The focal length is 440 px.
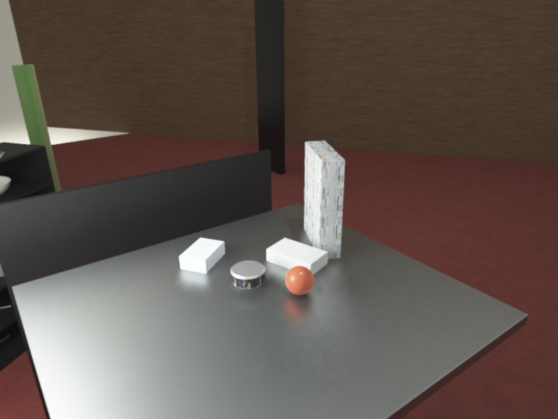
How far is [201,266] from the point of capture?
1.104 metres

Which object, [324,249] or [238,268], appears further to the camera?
[324,249]

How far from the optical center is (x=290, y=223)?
1378 millimetres

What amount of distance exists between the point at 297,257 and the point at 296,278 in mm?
130

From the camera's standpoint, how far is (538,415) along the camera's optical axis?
1.437 m

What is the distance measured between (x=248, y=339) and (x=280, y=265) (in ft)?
0.969

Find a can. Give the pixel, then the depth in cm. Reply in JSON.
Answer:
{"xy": [247, 274], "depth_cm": 103.4}

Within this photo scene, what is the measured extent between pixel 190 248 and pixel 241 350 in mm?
383

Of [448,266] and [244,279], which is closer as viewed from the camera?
[244,279]

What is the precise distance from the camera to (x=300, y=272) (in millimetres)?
988

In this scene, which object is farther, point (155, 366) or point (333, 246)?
point (333, 246)

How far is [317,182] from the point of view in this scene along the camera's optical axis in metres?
1.125

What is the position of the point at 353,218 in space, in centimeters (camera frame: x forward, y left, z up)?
(289.5, -49.2, -6.2)

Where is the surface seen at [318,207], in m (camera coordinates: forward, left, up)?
(1.130, -0.102, 0.005)

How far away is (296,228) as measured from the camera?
1.349 meters

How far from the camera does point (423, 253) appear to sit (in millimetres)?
2456

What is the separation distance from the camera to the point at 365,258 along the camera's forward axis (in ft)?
3.846

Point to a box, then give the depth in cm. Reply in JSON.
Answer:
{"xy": [202, 255], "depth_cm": 111.9}

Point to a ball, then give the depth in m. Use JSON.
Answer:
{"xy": [299, 280], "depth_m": 0.980}

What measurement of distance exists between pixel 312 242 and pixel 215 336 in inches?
17.64
